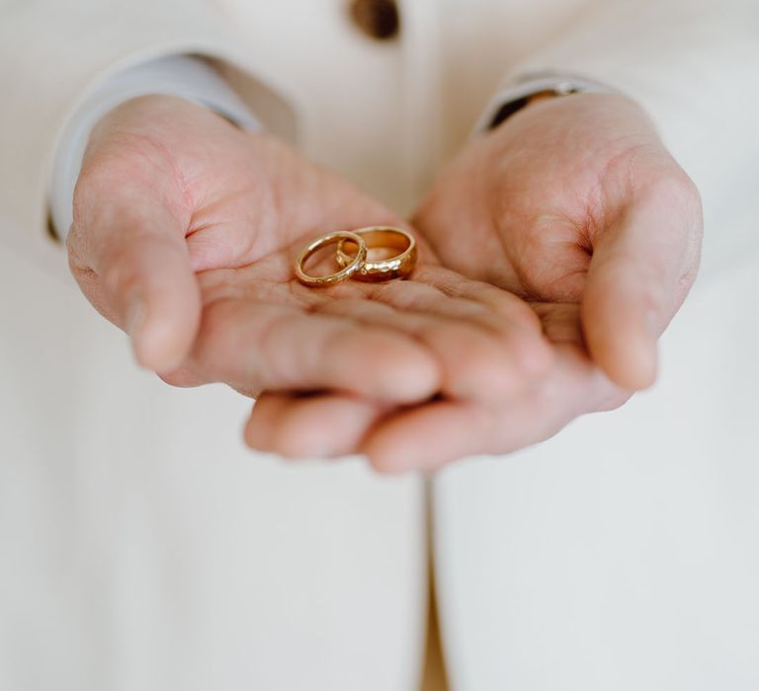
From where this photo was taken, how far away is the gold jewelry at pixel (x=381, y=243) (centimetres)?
Close to 39.2cm.
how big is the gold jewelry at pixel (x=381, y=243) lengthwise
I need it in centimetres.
Around 2.2cm long.
